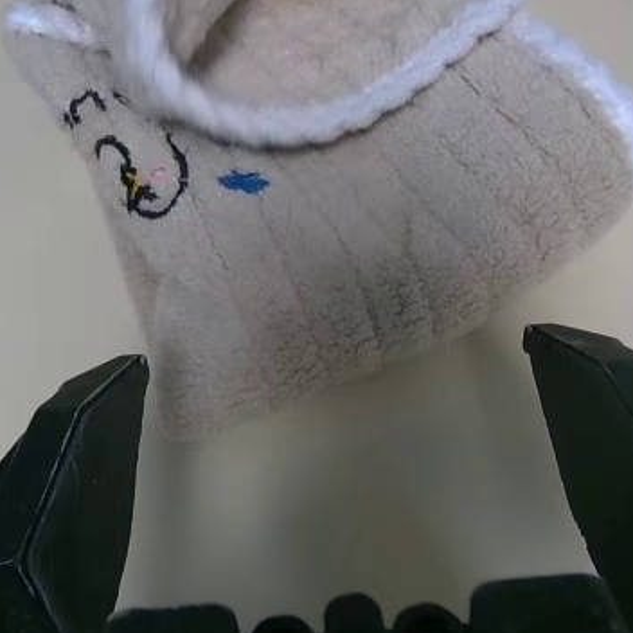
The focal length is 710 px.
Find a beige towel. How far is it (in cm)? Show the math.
Position in the image: (347, 187)
Edge pixels: (97, 192), (534, 20)
Span in pixels = √((534 - 97)² + (192 - 20)²) = 470 px
Real span ≈ 12.2 cm
Depth = focal length · real span / span in pixels = 710 · 12.2 / 470 = 18.4 cm
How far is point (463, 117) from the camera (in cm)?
17.6
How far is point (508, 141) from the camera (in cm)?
17.2
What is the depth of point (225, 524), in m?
0.148
